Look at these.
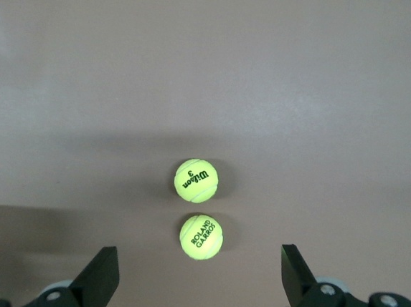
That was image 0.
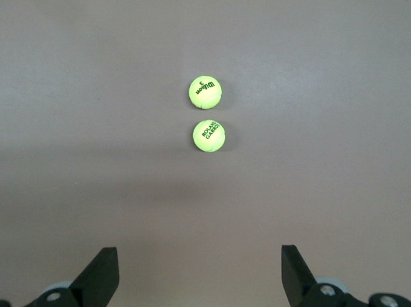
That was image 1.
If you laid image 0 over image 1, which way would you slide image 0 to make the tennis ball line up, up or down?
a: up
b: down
a
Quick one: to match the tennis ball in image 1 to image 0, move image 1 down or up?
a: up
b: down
b
